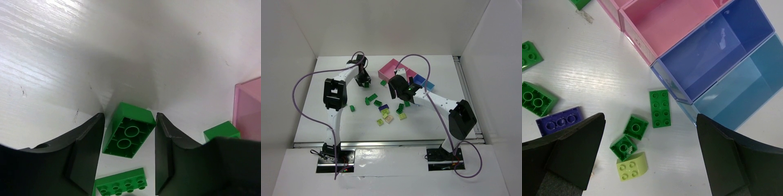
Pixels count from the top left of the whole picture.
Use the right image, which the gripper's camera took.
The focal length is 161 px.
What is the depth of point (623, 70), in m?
0.267
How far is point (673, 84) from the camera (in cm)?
22.2
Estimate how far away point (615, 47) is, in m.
0.264
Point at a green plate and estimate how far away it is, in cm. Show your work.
Pixel: (659, 108)
Edge pixels: (658, 90), (662, 127)
Size in the image = sqrt((662 - 658)**2 + (127 - 90)**2) = 37 px
Physical size ~ 6.3 cm
Distance = focal length * physical size / size in the image = 161 * 6.3 / 37 = 27.4 cm
